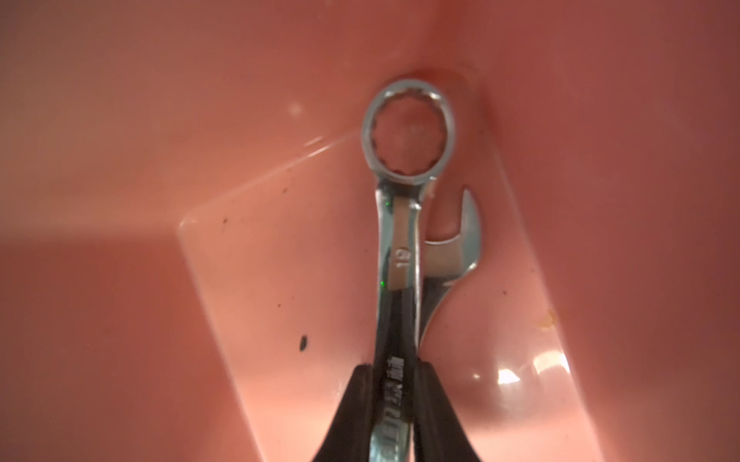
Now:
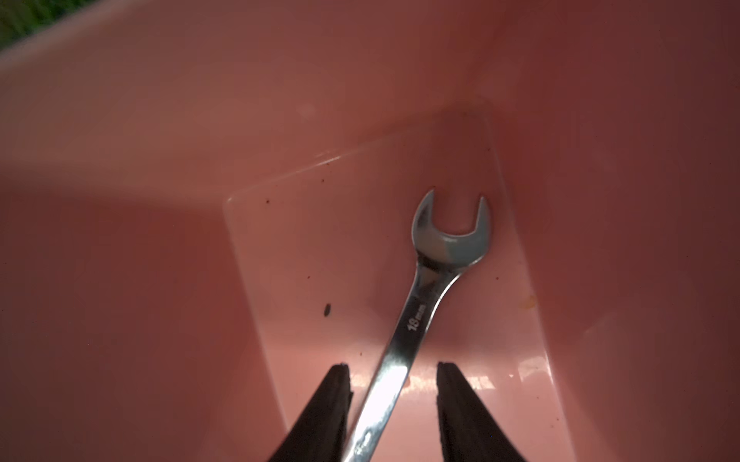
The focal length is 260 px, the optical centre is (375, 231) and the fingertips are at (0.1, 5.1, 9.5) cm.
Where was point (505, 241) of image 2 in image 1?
[509, 245]
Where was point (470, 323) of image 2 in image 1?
[468, 349]
